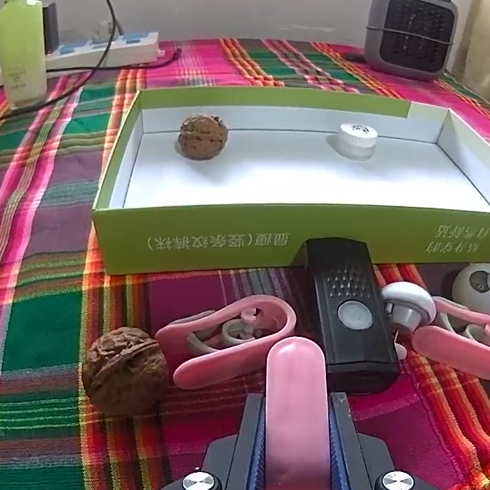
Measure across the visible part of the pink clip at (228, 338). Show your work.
True span: about 2.5 cm
Opposite edges: (219, 309), (241, 374)
Span in the image = sqrt((241 - 219)^2 + (374 - 309)^2) = 69 px
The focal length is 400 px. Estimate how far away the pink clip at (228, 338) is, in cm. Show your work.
Distance from the camera = focal length * true span / span in the image = 400 * 2.5 / 69 = 14.5 cm
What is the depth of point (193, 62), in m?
0.388
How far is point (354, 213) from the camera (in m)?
0.161
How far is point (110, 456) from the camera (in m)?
0.115
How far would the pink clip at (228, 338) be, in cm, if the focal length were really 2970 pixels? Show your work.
Distance from the camera = focal length * true span / span in the image = 2970 * 2.5 / 69 = 107.6 cm
